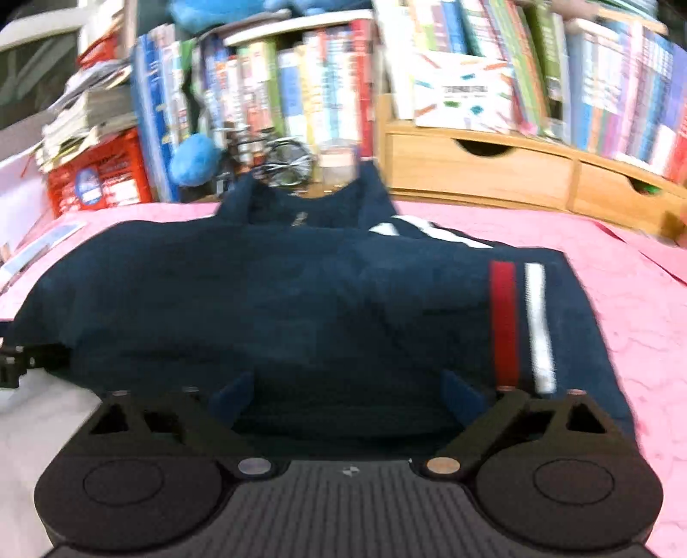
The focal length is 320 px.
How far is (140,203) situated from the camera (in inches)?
17.23

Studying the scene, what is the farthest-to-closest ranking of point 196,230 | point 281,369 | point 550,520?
1. point 196,230
2. point 281,369
3. point 550,520

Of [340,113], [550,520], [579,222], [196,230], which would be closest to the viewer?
[550,520]

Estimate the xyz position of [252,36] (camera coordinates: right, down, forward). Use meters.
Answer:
(-0.128, -0.339, 0.307)

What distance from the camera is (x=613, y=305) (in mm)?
200

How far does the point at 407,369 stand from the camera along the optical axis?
6.17 inches

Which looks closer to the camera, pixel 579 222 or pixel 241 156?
pixel 579 222

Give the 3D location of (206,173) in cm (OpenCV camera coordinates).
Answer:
(-19.8, -16.9, 39.1)

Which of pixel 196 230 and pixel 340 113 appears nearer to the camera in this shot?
pixel 196 230

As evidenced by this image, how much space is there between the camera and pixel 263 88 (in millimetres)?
364

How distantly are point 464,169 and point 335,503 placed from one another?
37.4 centimetres

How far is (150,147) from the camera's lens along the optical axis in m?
0.389

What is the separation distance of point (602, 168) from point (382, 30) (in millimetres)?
334

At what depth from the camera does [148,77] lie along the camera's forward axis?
32.3 cm

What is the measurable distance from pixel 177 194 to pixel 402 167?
1.115 ft

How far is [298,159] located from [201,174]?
137 millimetres

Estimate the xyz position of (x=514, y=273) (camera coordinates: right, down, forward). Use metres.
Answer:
(0.095, -0.013, 0.171)

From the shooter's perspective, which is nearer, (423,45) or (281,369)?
(281,369)

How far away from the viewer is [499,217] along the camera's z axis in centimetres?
32.5

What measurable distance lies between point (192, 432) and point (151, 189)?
505 mm

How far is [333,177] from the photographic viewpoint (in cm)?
39.3

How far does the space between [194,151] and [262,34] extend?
18.4 cm

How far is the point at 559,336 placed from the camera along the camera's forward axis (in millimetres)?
153
